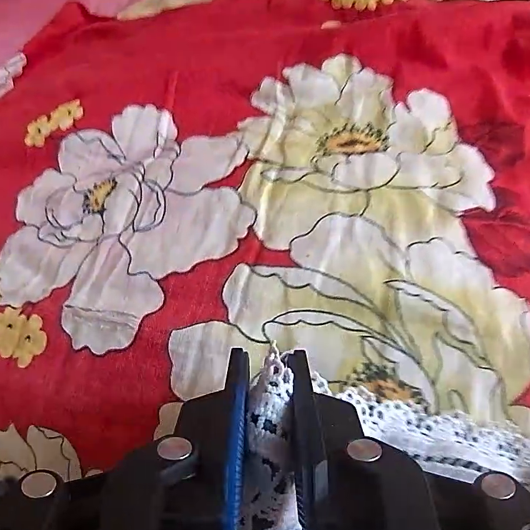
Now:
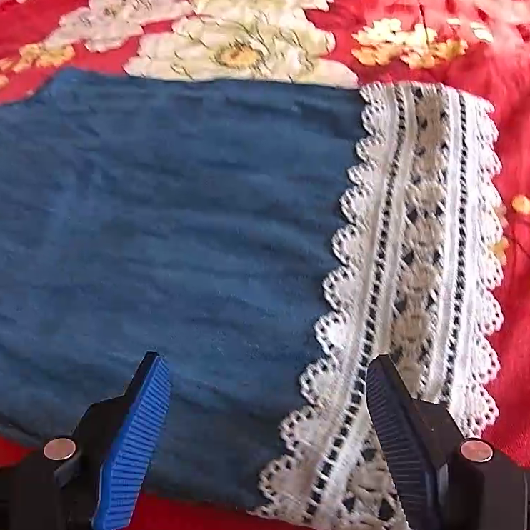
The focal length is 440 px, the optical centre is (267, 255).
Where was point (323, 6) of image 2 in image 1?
[486, 198]
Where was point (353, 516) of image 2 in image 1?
out of view
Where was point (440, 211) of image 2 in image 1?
out of view
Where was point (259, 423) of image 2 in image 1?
out of view
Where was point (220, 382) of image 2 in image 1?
out of view
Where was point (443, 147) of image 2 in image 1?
out of view
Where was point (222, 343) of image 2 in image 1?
out of view
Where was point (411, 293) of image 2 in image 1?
out of view
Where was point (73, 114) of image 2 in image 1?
out of view
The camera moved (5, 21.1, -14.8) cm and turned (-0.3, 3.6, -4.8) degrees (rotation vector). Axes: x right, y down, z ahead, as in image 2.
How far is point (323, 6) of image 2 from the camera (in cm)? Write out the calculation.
In image 1: (486, 198)
Lens distortion: too large to triangulate
Depth ≈ 36.0 cm
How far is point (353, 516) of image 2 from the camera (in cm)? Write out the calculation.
In image 1: out of view, so can't triangulate
Depth ≈ 10.8 cm
